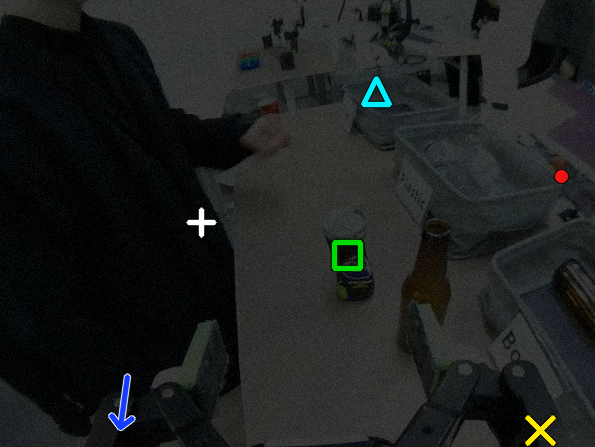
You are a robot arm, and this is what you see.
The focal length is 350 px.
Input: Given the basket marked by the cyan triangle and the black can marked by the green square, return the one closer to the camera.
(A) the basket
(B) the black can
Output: B
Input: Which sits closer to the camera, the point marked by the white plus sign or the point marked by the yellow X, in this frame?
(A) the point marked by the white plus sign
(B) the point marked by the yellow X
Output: B
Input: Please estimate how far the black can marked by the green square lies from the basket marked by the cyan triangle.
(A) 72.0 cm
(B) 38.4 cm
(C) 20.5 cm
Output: A
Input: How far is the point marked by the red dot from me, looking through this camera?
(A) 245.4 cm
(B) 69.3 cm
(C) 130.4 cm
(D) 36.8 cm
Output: B
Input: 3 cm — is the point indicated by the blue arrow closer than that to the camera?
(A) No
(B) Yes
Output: A
